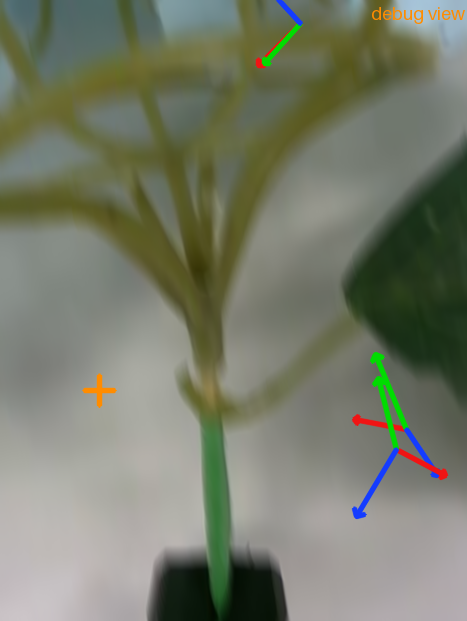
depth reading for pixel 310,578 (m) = 0.123
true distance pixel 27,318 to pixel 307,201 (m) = 0.060
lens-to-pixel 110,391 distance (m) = 0.110
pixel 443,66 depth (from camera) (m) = 0.100
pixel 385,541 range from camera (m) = 0.122
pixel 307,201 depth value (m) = 0.104
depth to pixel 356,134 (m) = 0.101
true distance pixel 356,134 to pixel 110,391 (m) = 0.071
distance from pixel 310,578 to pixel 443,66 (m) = 0.114
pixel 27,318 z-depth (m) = 0.105
